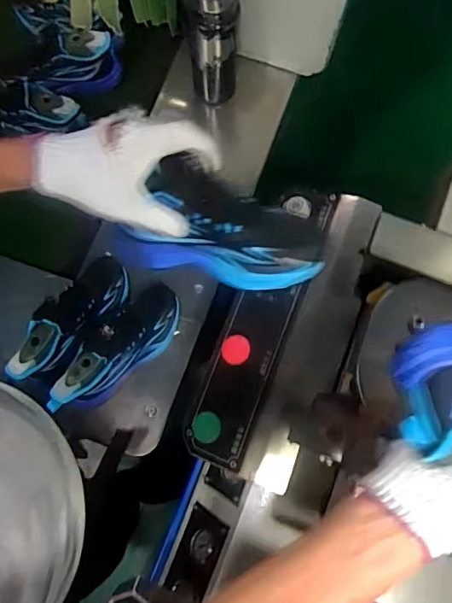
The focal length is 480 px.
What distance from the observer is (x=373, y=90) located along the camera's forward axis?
2.009 metres

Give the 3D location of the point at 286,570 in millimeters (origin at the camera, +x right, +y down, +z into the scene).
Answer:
(45, 200, 355)

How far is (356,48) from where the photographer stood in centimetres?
207.5

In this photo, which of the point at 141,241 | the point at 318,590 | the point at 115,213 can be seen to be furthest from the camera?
the point at 141,241

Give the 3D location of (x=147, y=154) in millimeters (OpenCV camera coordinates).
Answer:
(-68, -128, 417)

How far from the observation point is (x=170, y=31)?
0.921 m

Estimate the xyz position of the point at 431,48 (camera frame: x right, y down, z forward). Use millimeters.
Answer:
(833, -1023, 1936)

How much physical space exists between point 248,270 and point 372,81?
194.7cm

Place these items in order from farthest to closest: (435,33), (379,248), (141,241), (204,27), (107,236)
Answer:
(435,33), (107,236), (204,27), (379,248), (141,241)

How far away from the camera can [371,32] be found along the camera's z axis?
2025 millimetres

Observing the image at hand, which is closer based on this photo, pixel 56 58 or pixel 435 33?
pixel 56 58

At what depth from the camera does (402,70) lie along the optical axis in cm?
198.1

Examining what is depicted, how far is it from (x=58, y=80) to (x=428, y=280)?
30.10 inches

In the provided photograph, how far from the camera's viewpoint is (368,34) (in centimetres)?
203.9

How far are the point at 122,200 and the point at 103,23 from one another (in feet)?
2.037

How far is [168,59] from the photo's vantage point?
984 millimetres

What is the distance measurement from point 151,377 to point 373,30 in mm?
1902

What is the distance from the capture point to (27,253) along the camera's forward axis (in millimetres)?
840

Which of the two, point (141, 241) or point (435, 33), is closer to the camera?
point (141, 241)

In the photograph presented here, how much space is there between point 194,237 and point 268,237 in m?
0.071

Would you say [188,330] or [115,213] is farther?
[188,330]

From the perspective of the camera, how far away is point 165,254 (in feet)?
1.646

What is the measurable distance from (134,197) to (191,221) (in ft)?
0.184
